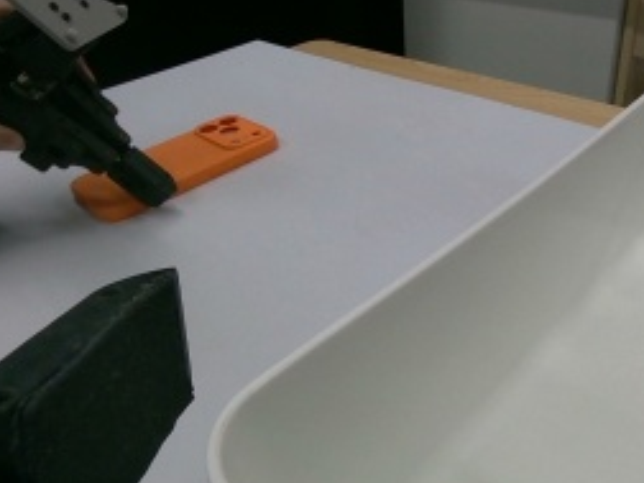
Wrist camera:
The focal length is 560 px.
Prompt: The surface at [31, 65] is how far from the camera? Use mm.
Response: around 336 millimeters

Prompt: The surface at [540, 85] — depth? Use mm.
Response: around 1527 millimeters

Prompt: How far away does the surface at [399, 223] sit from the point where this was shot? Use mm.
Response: around 353 millimeters

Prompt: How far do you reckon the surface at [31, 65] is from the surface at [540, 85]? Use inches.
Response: around 58 inches

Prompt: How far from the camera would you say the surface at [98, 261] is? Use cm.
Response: around 37 centimeters

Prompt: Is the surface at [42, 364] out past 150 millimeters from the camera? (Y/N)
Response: N

